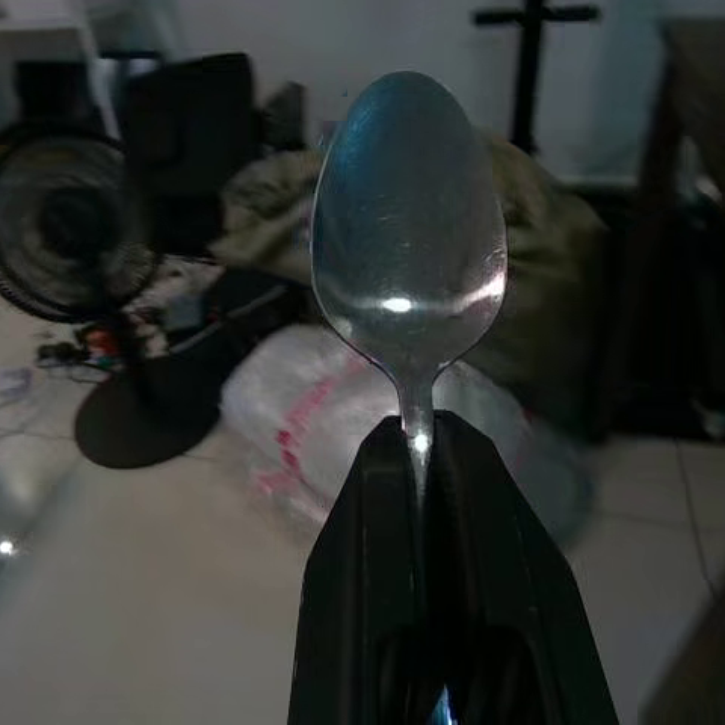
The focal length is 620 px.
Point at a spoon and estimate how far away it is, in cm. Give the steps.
Position in the image: (410, 252)
Endpoints: (316, 293), (503, 293)
Size in the image = 503 − 316 = 187 px
Physical size ≈ 3.7 cm
Distance = focal length × physical size ÷ size in the image = 620 × 3.7 ÷ 187 = 12.3 cm
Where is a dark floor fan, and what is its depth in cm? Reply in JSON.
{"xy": [53, 219], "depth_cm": 97.0}
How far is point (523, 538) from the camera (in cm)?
7.5
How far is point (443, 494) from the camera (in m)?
0.085
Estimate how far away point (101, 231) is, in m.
0.993
